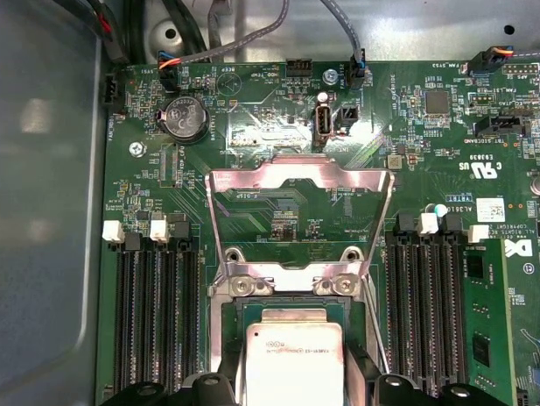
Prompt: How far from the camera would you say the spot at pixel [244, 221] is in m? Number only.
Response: 0.16

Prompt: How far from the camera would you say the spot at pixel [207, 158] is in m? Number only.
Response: 0.17

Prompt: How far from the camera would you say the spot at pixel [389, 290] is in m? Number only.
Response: 0.16

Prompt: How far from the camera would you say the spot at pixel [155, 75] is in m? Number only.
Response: 0.17

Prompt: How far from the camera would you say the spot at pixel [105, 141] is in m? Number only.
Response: 0.17

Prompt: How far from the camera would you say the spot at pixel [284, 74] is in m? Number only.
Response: 0.17

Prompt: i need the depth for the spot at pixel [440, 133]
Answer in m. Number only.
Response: 0.17

